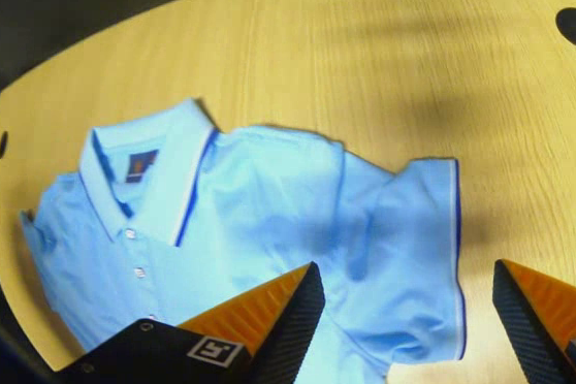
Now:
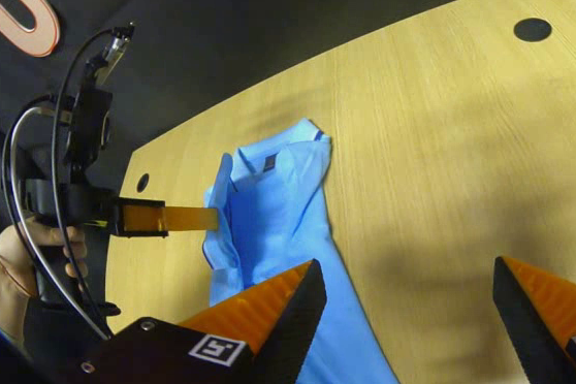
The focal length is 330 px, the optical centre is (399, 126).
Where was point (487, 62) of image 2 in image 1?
[516, 60]
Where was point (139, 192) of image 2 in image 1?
[1, 158]
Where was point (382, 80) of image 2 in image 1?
[333, 50]
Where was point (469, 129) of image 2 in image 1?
[486, 188]
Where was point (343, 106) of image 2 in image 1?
[257, 88]
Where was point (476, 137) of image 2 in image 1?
[498, 206]
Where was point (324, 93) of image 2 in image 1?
[229, 54]
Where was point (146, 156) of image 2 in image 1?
[13, 108]
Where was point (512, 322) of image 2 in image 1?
on the gripper
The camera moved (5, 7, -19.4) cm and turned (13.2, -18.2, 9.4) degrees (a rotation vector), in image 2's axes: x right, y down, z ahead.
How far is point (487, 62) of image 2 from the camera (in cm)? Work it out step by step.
In image 1: (516, 60)
Lens distortion: too large to triangulate
Depth by eye ≈ 41.0 cm
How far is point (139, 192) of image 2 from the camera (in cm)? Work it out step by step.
In image 1: (1, 158)
Lens distortion: too large to triangulate
Depth by eye ≈ 56.8 cm
